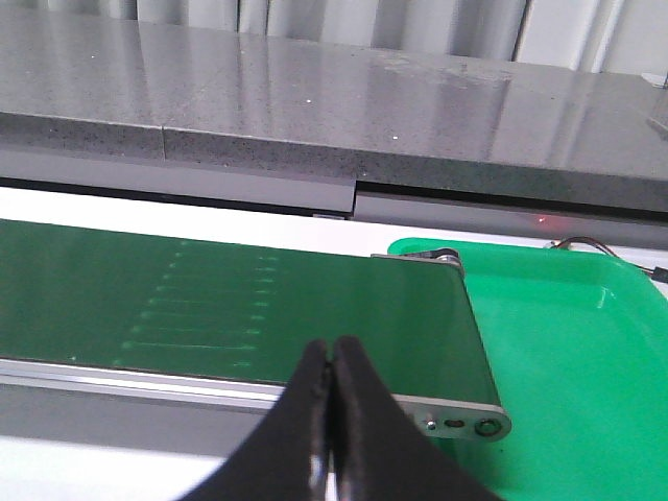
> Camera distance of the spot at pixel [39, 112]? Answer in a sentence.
I'd say 22.9in.
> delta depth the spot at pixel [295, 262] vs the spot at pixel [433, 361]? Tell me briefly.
Looks like 3.3in.
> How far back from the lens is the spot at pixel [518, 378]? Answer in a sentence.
It's about 16.7in away.
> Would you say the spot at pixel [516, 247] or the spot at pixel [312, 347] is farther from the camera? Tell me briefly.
Farther: the spot at pixel [516, 247]
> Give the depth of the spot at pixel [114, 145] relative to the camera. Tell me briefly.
23.2in from the camera.
